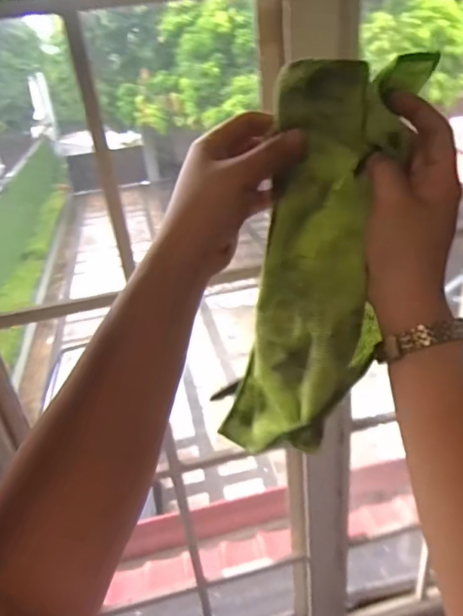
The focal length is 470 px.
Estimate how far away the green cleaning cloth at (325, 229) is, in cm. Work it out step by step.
Edge pixels: (363, 60), (279, 446)
True span ≈ 27.9 cm
Span in pixels = √((363 - 279)² + (446 - 60)²) = 395 px
Distance from the camera = focal length · true span / span in pixels = 470 · 27.9 / 395 = 33.2 cm
